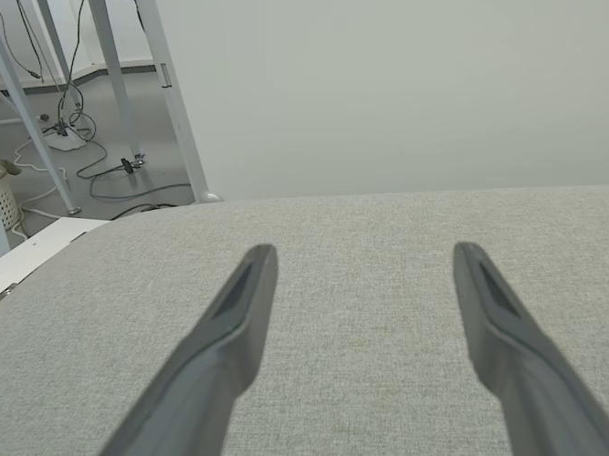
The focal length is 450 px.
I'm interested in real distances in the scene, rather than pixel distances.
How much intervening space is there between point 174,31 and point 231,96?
0.373 ft

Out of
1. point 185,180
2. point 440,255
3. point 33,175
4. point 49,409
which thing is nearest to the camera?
point 49,409

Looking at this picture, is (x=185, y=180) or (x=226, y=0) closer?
(x=226, y=0)

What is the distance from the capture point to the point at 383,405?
22.9cm

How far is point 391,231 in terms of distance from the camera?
0.370 metres

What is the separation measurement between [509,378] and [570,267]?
0.863 ft

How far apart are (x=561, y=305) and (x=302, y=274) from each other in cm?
17.7

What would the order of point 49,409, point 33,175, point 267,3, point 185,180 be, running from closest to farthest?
point 49,409
point 267,3
point 185,180
point 33,175

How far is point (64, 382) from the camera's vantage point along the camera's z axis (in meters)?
0.287

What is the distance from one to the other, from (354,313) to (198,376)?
22.6 cm

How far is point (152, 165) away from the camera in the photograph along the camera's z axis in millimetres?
1632

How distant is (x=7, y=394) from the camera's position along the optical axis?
0.950ft

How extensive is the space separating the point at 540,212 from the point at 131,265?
0.355m

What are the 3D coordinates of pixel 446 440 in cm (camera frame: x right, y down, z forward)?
(6.9, 10.3, 20.7)

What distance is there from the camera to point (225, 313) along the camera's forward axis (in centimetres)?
8.4

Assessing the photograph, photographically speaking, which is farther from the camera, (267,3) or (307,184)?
(307,184)

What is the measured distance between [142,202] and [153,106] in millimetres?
1105

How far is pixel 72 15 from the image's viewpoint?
8.771 ft

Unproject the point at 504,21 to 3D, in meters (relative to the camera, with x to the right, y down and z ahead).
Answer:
(0.248, -0.258, 0.526)

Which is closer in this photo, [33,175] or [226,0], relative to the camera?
[226,0]

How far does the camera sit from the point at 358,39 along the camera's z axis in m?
0.581

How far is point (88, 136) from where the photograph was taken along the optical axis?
6.555 ft

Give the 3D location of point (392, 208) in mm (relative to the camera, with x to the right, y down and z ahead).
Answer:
(83, -19, 412)
